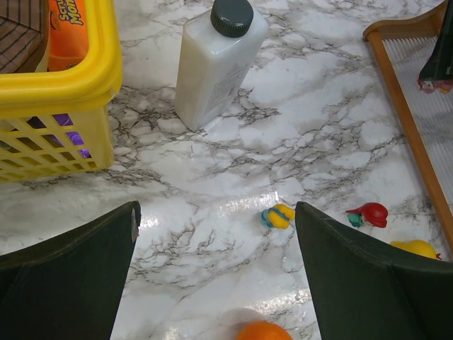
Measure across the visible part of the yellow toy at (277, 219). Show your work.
Real size ≈ 2.9 cm
Endpoints: (276, 228), (279, 204)
Size in pixels = √((279 − 276)² + (228 − 204)²) = 24 px
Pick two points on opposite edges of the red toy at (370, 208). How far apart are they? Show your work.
Real size ≈ 2.6 cm
Endpoints: (366, 219), (373, 202)
Size in pixels = √((373 − 366)² + (219 − 202)²) = 18 px
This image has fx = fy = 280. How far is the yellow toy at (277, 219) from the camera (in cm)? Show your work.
Distance from the camera = focal length × real size ÷ size in pixels = 280 × 2.9 ÷ 24 = 33.8 cm
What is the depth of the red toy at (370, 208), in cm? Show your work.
Distance from the camera = focal length × real size ÷ size in pixels = 280 × 2.6 ÷ 18 = 40.4 cm
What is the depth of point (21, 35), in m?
0.150
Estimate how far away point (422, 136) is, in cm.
48.5
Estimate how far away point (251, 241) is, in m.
0.368
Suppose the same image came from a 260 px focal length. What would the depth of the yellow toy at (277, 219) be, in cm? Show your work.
Distance from the camera = focal length × real size ÷ size in pixels = 260 × 2.9 ÷ 24 = 31.4 cm
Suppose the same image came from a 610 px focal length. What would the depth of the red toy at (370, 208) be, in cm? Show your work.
Distance from the camera = focal length × real size ÷ size in pixels = 610 × 2.6 ÷ 18 = 88.1 cm
